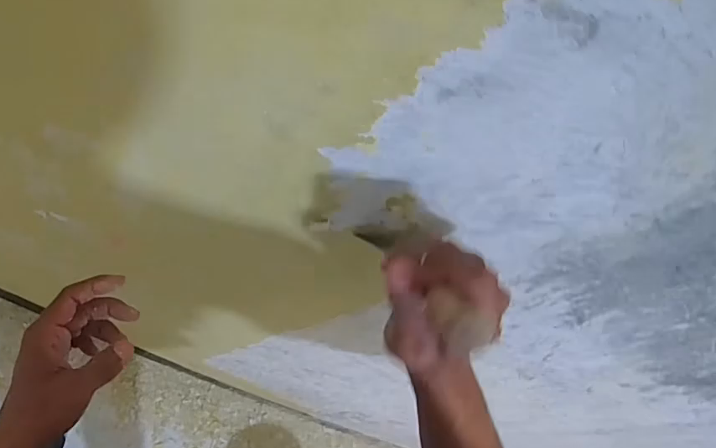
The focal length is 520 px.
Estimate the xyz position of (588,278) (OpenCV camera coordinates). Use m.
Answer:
(0.188, 0.037, 0.383)

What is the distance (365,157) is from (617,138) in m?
0.158

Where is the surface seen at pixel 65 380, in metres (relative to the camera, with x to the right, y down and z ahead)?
(-0.203, 0.109, 0.308)

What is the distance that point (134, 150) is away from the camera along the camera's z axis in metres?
0.374

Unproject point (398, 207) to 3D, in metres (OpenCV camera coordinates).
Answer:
(0.029, -0.012, 0.370)

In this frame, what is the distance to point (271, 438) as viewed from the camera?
53.87 inches

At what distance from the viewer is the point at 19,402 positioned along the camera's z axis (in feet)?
0.964

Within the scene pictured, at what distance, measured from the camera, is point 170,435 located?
48.68 inches

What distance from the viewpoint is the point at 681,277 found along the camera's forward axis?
34.1 centimetres

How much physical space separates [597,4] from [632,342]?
373 mm

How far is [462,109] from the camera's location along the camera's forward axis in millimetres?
272

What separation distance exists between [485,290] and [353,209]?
0.138 m

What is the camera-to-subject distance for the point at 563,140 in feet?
0.888

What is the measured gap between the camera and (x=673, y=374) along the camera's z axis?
0.487 m

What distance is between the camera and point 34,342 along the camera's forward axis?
30.8 centimetres
